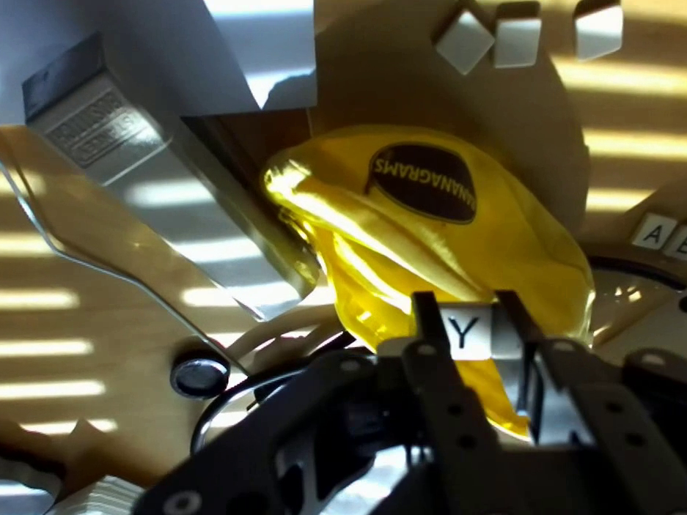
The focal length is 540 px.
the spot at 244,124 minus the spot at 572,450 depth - 131 mm
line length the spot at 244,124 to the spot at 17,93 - 83 mm
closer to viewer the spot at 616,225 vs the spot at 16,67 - the spot at 16,67
